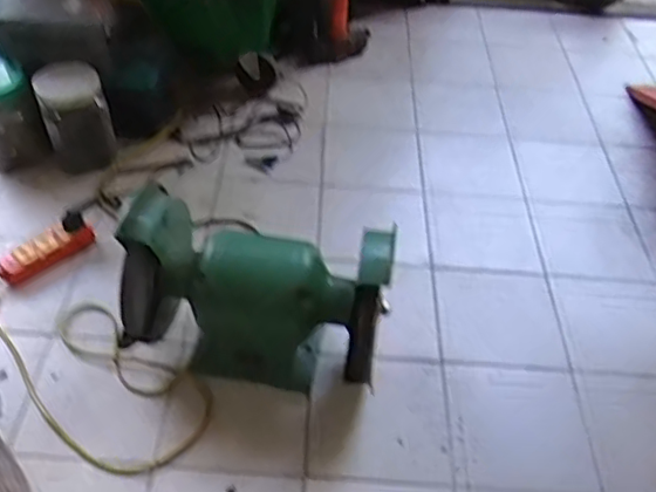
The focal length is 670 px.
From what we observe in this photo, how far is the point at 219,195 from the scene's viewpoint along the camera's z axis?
1.25m

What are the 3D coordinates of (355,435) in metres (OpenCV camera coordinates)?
(0.037, 0.253, 0.898)

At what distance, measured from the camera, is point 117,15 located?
119.2 centimetres

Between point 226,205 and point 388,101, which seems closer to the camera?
point 226,205

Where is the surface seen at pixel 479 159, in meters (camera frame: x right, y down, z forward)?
(0.309, -0.175, 1.382)

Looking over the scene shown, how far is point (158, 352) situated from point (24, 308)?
237mm

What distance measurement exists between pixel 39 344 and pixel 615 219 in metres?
1.02

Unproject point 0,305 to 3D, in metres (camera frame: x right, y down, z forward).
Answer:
(-0.515, 0.093, 1.043)

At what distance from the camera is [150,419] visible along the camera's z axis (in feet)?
3.02

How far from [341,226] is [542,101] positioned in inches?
25.49

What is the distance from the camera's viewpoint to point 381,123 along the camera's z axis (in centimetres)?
144.9

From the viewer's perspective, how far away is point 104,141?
4.065ft

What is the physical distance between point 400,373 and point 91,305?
1.623 feet

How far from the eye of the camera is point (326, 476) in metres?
0.88

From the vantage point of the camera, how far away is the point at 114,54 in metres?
1.22

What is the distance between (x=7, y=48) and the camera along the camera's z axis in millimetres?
1205

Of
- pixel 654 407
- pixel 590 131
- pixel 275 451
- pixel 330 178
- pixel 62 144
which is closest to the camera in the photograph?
pixel 275 451

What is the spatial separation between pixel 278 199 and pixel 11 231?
0.48m

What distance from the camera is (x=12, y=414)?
35.98 inches

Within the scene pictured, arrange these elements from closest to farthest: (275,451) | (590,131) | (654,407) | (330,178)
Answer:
(275,451) < (654,407) < (330,178) < (590,131)

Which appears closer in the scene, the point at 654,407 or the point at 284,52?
the point at 654,407

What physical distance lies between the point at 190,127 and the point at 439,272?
2.052 feet

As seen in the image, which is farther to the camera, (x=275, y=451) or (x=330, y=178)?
(x=330, y=178)
